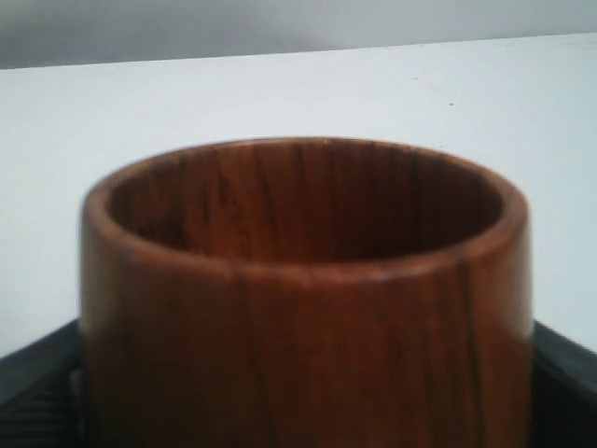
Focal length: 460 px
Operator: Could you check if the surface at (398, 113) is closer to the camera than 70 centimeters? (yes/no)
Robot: yes
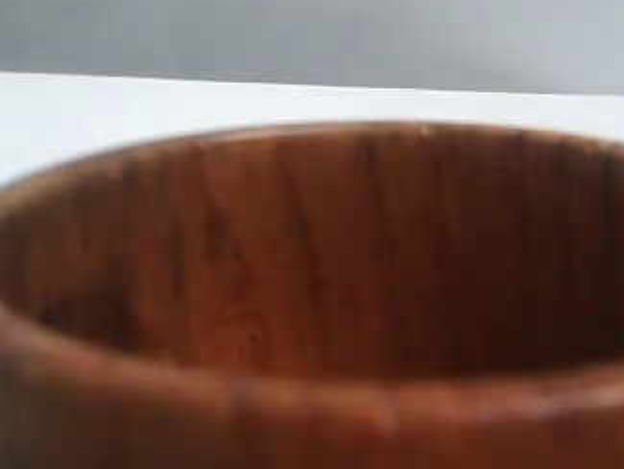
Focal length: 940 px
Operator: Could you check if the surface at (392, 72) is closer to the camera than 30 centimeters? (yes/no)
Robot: no
